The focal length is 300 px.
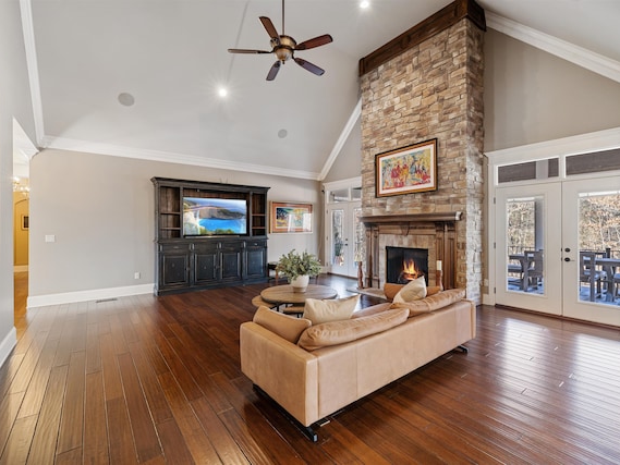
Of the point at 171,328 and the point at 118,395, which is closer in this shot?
the point at 118,395

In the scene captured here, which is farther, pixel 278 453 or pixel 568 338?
pixel 568 338

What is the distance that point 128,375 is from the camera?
2.93 m

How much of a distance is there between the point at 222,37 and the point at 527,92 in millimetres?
5029

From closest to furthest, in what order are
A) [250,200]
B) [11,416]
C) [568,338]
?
[11,416] < [568,338] < [250,200]

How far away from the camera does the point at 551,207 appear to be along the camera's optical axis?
442 cm

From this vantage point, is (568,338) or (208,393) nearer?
(208,393)

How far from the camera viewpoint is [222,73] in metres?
5.62

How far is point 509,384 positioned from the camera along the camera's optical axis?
258 centimetres

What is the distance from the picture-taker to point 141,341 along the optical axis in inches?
149

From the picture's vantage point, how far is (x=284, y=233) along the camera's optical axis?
8613 mm

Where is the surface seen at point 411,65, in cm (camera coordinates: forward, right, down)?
(562, 193, -315)

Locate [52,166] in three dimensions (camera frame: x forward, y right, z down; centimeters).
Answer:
(572, -472, -122)

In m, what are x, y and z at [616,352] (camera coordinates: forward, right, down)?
(3.17, 3.37, 1.32)

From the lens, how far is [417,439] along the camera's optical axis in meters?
1.95

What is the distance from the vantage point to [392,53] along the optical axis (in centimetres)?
592

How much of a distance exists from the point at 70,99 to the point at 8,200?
258 centimetres

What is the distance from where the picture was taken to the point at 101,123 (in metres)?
5.79

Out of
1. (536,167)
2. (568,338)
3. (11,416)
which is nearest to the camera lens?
(11,416)

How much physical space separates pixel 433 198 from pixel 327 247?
4.31m

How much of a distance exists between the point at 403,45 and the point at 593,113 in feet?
10.9

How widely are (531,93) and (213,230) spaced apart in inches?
260

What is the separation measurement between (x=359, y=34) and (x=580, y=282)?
18.2 ft
